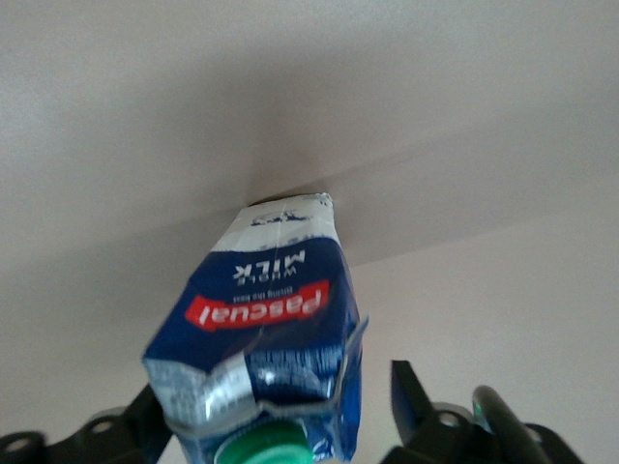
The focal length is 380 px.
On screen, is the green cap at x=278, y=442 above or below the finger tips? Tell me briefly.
In the picture, the green cap at x=278, y=442 is below the finger tips.
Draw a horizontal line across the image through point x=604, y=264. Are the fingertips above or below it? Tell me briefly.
The fingertips appear below point x=604, y=264 in the image.
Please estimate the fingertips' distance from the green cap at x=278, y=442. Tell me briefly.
Measured at the fingertips, my distance to the green cap at x=278, y=442 is 50mm.
